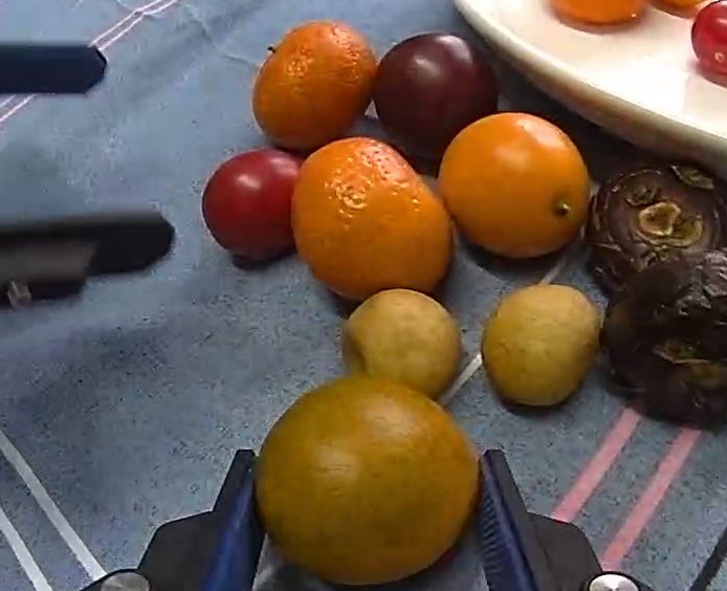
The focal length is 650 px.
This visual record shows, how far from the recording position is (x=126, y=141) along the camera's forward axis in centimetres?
23.4

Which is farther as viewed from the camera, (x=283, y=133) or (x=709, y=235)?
(x=283, y=133)

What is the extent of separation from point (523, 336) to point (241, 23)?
0.715ft

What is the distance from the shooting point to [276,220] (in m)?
0.171

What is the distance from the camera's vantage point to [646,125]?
0.496 ft

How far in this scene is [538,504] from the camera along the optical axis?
0.421 feet

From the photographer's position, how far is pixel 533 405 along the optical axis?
0.137m

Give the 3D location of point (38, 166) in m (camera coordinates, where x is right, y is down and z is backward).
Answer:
(-0.133, -0.053, -0.237)

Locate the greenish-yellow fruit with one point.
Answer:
(366,480)

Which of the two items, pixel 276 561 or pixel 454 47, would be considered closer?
pixel 276 561

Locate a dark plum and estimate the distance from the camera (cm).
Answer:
(434,95), 18.0 cm

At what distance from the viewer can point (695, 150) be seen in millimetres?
147

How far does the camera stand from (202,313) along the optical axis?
6.85 inches

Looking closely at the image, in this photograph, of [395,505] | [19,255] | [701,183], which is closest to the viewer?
[395,505]

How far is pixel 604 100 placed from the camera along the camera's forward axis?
15.5cm

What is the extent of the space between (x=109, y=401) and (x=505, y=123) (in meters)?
0.125

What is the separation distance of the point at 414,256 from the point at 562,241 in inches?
1.53

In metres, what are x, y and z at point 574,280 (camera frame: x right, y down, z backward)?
(0.055, -0.004, -0.163)

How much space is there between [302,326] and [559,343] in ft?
0.221
